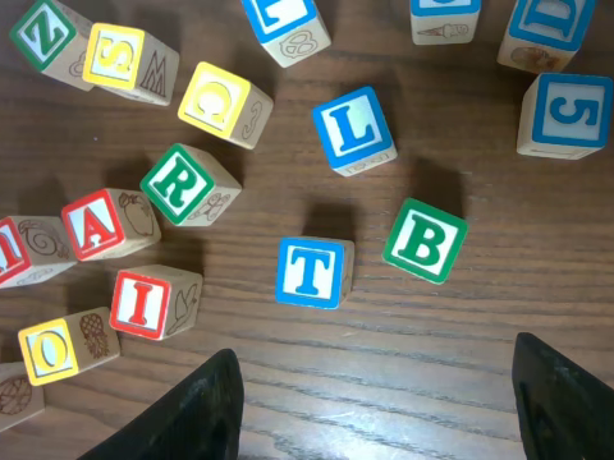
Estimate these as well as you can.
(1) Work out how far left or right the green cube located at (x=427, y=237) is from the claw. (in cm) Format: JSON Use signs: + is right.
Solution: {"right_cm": 2.6}
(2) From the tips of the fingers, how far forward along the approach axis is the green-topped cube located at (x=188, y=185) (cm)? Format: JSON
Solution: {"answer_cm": 11.6}
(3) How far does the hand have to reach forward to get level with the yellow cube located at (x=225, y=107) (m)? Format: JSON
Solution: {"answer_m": 0.129}
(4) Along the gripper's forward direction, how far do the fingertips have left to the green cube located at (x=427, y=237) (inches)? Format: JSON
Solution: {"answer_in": 3.6}
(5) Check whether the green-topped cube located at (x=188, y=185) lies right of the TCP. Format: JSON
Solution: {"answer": false}
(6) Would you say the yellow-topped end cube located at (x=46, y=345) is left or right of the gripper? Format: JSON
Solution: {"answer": "left"}
